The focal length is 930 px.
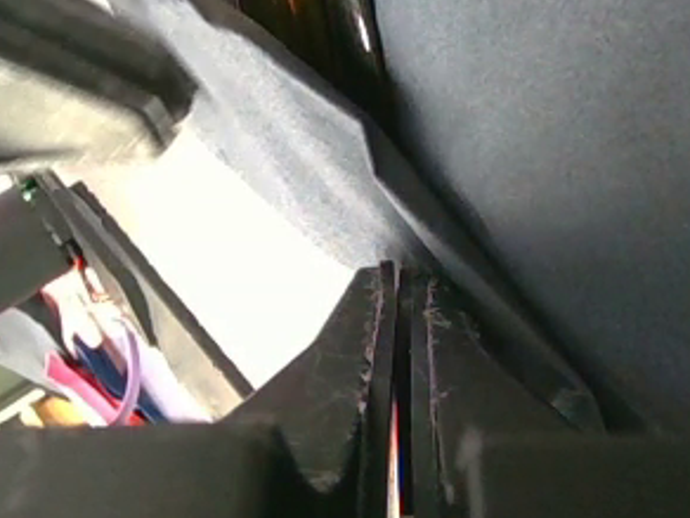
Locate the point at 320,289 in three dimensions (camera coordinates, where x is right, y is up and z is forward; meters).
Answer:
(-0.005, -0.007, 0.212)

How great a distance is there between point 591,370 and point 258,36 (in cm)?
6.4

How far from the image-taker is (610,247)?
0.331 feet

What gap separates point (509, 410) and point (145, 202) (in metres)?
0.272

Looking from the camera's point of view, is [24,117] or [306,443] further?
[24,117]

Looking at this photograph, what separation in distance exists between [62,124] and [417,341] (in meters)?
0.083

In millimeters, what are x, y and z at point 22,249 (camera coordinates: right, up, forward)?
(-182, 7, 544)

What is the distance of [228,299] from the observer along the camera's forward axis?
314 mm

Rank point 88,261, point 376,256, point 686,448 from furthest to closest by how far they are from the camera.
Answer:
point 88,261 > point 376,256 > point 686,448

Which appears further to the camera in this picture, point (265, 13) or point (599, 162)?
point (265, 13)

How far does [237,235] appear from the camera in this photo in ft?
0.831

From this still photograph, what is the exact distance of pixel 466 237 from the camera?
4.99 inches

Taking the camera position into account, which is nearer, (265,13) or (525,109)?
(525,109)

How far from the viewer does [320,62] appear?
130 millimetres

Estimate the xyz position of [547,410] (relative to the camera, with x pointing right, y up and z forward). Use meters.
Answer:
(0.020, -0.015, 0.089)

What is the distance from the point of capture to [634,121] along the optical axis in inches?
3.37

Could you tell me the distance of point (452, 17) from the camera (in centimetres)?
10.1

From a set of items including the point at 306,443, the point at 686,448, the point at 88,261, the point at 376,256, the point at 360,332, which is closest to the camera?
the point at 686,448

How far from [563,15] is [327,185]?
2.58 inches

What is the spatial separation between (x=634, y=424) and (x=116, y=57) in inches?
3.97

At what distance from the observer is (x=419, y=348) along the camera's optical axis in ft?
0.355

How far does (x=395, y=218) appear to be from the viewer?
5.29 inches
